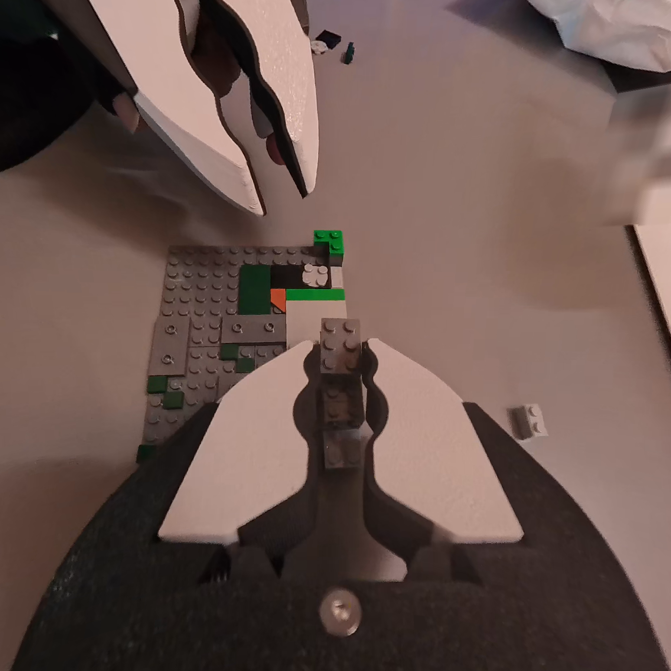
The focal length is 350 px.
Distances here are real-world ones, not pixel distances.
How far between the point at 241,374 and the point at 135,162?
0.166 metres

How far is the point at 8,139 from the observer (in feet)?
0.728

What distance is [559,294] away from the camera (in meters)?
0.212

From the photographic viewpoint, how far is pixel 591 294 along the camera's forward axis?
0.703ft

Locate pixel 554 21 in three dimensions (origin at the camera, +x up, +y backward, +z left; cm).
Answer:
(27.4, -33.5, -19.4)

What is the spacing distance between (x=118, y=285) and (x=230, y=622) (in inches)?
7.56

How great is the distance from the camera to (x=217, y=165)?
5.72 inches

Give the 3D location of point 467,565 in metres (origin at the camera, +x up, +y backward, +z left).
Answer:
(-0.040, -0.056, -0.023)

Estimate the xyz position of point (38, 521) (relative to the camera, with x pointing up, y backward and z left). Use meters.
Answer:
(-0.077, -0.138, 0.121)

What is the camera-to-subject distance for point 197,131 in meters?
0.140

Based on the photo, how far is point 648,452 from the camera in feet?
0.556

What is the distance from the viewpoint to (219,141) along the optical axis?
0.142 m

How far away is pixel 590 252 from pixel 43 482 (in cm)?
32.4

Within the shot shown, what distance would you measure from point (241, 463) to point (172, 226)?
18.3 cm

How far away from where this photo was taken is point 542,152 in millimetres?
274

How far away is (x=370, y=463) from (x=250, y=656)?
4.0 cm

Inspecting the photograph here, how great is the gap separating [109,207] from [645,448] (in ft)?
1.064

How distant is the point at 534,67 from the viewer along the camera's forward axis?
32.6cm
